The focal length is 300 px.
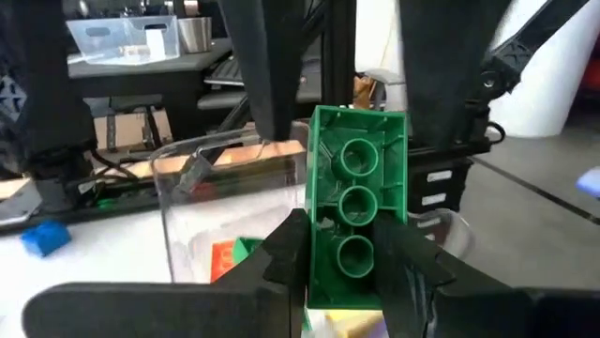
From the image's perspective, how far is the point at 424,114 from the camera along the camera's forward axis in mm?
104

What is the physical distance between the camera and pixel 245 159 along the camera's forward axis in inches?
16.37

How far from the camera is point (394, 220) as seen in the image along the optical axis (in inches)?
3.67

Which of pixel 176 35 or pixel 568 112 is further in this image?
pixel 568 112

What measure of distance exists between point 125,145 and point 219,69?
2.353m

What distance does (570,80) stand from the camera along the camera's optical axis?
7.800 feet

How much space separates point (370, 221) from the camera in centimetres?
9.6

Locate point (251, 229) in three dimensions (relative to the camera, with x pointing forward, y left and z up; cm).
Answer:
(35.9, 6.0, -6.8)

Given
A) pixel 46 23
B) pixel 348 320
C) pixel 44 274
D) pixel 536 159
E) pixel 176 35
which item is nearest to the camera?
pixel 348 320

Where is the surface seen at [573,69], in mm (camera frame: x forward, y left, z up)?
(2339, -2108, 795)

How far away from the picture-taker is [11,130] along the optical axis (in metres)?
0.311

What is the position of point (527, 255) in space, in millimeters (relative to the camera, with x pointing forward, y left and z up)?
(1407, -1053, -392)

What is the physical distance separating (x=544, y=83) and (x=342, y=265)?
3087 mm

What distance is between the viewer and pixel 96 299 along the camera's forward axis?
3.6 cm

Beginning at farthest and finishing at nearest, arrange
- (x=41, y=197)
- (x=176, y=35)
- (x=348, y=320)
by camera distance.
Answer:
(x=176, y=35) > (x=41, y=197) > (x=348, y=320)

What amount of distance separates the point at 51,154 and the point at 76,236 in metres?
0.099

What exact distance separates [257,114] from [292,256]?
37 millimetres

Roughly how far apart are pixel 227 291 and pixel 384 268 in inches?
2.30

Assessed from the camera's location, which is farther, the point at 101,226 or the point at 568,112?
the point at 568,112

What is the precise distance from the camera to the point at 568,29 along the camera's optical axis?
2198 mm

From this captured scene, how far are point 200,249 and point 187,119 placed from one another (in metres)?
0.432

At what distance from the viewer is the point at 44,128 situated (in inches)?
12.59

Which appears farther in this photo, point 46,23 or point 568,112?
point 568,112
